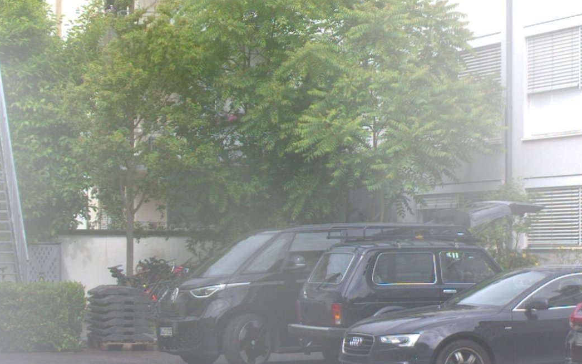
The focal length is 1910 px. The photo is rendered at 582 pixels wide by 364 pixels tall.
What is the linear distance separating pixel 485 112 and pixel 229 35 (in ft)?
17.6

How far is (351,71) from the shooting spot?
37181 mm

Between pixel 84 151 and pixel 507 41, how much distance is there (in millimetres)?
9515

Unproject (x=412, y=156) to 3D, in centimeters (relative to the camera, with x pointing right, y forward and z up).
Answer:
(227, 3575, 49)

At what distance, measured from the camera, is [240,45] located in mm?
38250

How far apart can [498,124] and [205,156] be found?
5.75 metres

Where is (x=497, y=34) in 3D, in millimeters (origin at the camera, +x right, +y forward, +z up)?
(4409, 40691, 3123)

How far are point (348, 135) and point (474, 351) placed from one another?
16246 mm

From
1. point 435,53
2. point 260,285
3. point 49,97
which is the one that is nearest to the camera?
point 260,285

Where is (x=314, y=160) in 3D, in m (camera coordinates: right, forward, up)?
(0.48, 38.26, 0.43)

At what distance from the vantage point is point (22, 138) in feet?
120

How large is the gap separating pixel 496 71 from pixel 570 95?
2005 millimetres

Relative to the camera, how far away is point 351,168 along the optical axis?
3772 cm

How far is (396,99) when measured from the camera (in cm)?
3673

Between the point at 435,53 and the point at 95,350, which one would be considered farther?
the point at 435,53

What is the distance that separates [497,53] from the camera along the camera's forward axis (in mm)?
40932

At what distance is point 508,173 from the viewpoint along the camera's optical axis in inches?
1580

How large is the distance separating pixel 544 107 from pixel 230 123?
21.8 feet

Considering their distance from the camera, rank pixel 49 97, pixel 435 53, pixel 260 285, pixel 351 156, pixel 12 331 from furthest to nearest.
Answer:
pixel 49 97 > pixel 435 53 > pixel 351 156 > pixel 12 331 > pixel 260 285

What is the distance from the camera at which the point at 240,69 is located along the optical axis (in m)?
38.5

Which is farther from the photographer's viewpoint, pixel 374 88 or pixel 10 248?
pixel 10 248

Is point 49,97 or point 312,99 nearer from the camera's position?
point 312,99

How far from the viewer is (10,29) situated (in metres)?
41.2
